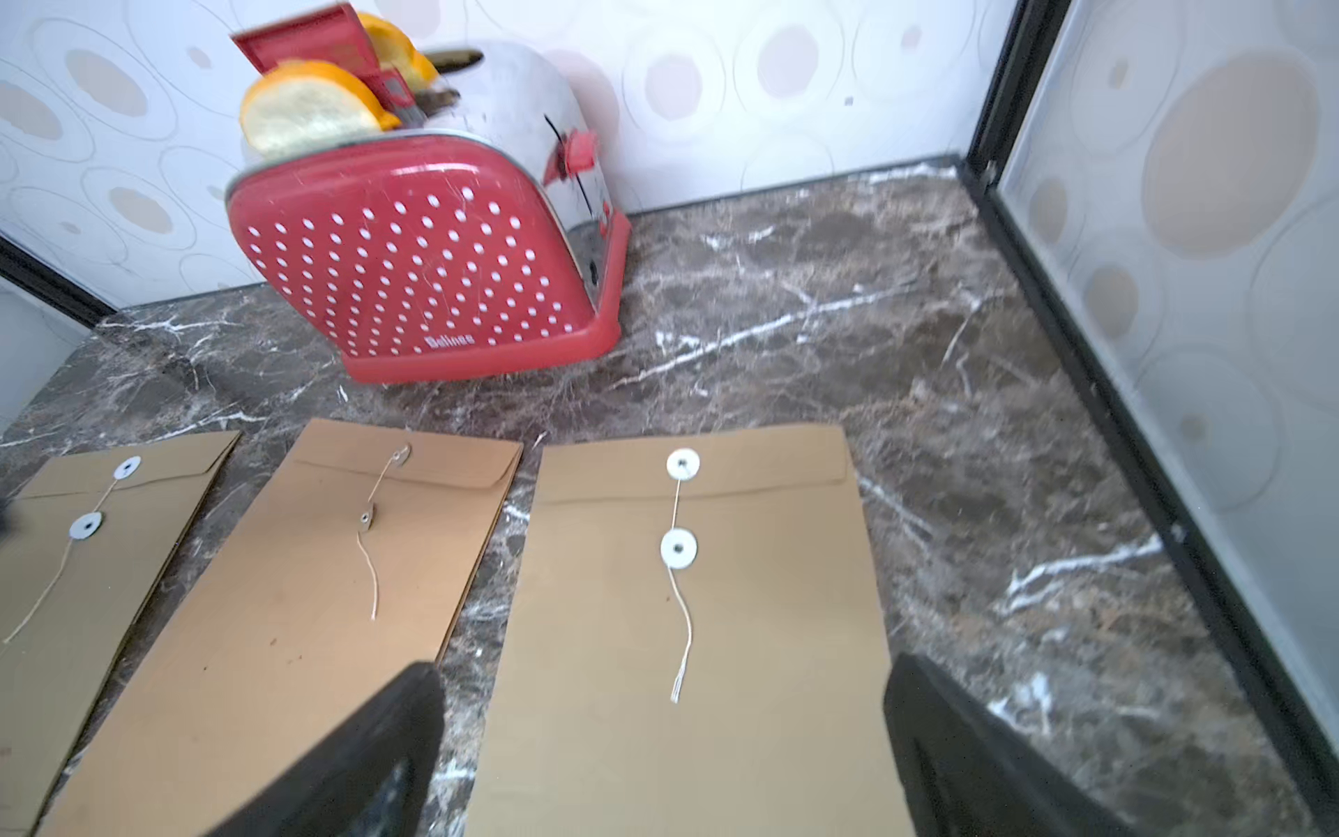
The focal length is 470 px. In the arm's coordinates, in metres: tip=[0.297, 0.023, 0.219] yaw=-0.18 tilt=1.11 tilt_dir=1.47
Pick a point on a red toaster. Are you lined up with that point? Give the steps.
Red toaster: pixel (427, 266)
Where the gripper would land, going straight down: (726, 750)
Error right in the picture: about -0.194 m
Error up in the picture: about 0.268 m
Picture right, in the arm's axes = (cos(yaw), sin(yaw)) = (cos(-0.18), sin(-0.18)) = (0.984, -0.179)
Picture up, in the arm's axes = (-sin(yaw), cos(yaw)) = (0.179, 0.984)
Move = error right * picture right + error up * picture up = -0.194 * (0.984, -0.179) + 0.268 * (0.179, 0.984) = (-0.143, 0.298) m
New position = tip + move = (0.297, 0.023) + (-0.143, 0.298) = (0.154, 0.321) m
Length of the move = sqrt((-0.143)^2 + 0.298^2) = 0.331 m
Lined up (within 0.02 m)? 0.331 >= 0.02, so no
